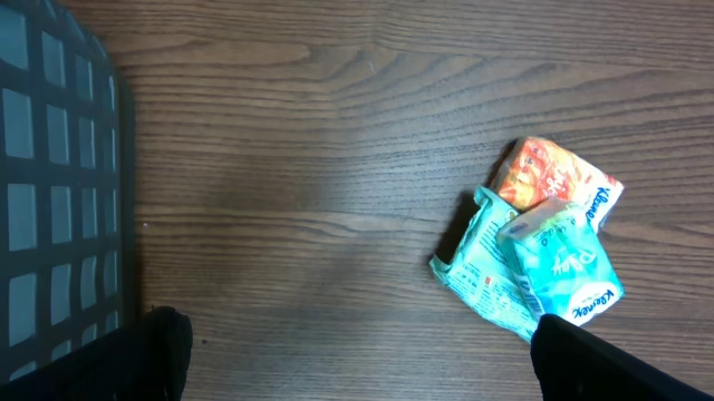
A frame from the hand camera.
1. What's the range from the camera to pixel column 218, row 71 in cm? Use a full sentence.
Pixel column 218, row 71 has a depth from the camera of 26.4 cm.
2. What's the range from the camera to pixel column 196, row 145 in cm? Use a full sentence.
Pixel column 196, row 145 has a depth from the camera of 26.3 cm.
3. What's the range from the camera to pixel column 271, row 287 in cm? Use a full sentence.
Pixel column 271, row 287 has a depth from the camera of 26.6 cm.
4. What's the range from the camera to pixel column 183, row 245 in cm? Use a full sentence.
Pixel column 183, row 245 has a depth from the camera of 26.3 cm.
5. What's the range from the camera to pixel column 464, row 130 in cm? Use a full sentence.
Pixel column 464, row 130 has a depth from the camera of 27.2 cm.
